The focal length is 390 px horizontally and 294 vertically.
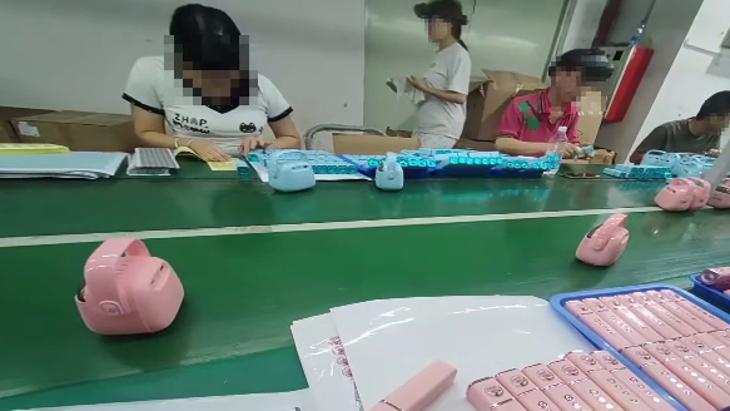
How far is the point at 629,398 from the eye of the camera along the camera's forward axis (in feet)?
0.930

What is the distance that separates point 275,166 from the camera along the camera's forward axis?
1051 mm

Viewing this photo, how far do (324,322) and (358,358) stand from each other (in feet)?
0.297

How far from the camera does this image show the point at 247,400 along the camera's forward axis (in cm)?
33.8

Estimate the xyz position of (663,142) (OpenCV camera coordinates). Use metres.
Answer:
(1.756, -0.515, 2.217)

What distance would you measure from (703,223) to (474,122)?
2.466 meters

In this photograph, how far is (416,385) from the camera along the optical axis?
30.8 centimetres

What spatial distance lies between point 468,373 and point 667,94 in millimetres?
3915

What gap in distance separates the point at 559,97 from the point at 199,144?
4.663 ft

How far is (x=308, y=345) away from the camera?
1.367ft

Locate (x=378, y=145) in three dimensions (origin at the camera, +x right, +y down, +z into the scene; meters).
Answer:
(0.089, -0.388, 2.266)

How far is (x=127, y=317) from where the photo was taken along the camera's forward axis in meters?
0.428

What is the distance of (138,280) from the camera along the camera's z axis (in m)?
0.451

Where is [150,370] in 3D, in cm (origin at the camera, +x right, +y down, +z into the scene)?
(-21.7, 22.0, 40.1)

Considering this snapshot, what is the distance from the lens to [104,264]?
42.3cm

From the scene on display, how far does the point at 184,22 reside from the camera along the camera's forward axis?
1296 mm
